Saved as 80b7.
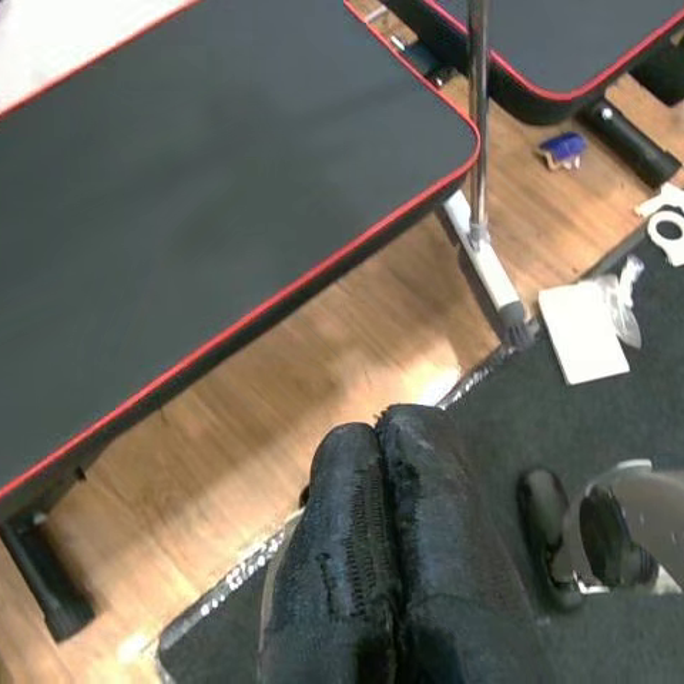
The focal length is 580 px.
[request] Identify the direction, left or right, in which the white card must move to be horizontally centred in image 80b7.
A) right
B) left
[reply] B) left
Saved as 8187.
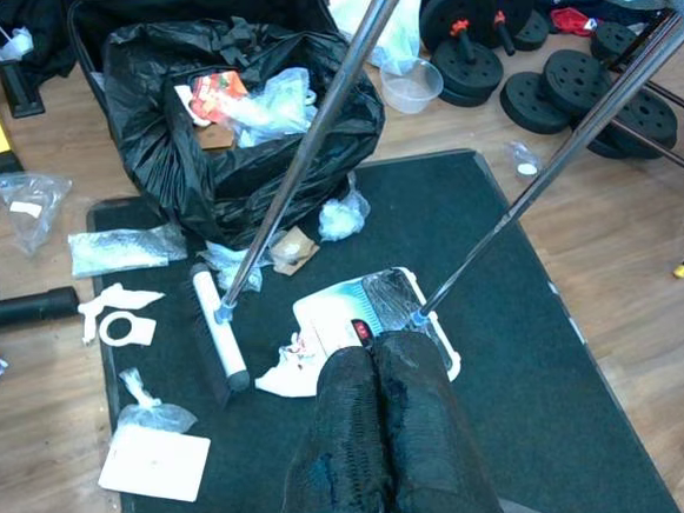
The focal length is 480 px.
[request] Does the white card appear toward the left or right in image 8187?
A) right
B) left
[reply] B) left
